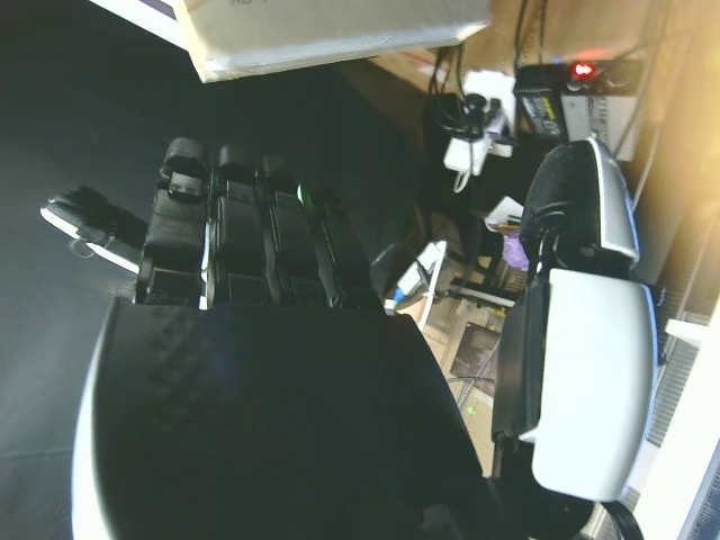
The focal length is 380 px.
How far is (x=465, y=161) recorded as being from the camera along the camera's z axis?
0.782 meters

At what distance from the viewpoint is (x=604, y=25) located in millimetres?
490

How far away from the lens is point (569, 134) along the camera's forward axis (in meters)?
0.634

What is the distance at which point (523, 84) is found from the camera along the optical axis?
0.568 metres

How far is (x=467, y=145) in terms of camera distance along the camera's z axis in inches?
29.96
